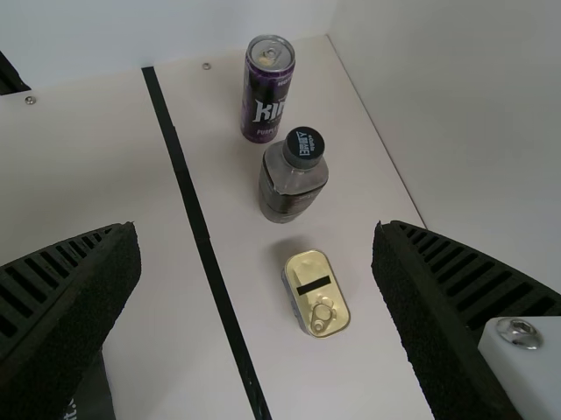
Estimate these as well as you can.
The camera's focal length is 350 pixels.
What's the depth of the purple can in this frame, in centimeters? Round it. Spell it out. forty centimetres
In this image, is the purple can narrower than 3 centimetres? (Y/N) N
